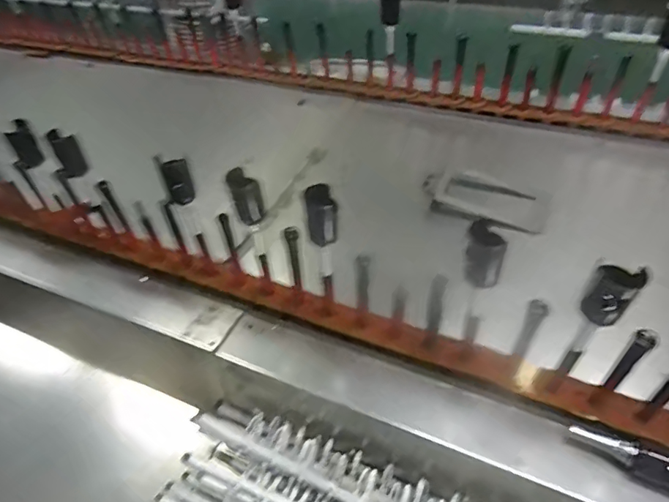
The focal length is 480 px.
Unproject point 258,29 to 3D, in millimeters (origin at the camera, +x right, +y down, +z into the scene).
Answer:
(-193, -563, 1213)

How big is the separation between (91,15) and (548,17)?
135.8 cm

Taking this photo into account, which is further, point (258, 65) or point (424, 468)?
point (258, 65)

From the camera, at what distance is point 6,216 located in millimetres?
926

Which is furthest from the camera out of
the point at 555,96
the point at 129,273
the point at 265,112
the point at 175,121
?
the point at 175,121

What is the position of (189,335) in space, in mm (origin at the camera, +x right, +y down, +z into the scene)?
(-220, 128, 726)

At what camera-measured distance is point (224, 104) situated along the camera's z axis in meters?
1.237

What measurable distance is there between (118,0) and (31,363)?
3.535 feet

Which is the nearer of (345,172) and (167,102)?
(345,172)

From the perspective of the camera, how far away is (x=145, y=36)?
1520 millimetres

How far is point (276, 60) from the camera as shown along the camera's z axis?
4.225 feet

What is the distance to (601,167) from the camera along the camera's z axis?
1002mm

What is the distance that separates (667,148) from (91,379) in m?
1.290

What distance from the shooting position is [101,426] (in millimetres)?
1034

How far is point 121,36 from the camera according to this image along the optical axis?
1.487m

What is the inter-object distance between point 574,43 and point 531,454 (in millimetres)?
743

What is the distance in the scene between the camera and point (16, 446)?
967 millimetres

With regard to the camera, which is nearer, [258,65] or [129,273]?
[129,273]

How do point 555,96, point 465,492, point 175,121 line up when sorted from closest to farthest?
point 465,492 < point 555,96 < point 175,121

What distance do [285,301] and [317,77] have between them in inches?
28.07

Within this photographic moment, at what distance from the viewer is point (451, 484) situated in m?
0.646

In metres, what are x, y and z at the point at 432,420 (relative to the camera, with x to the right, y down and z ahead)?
(0.151, 0.260, 0.734)

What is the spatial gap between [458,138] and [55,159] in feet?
2.623
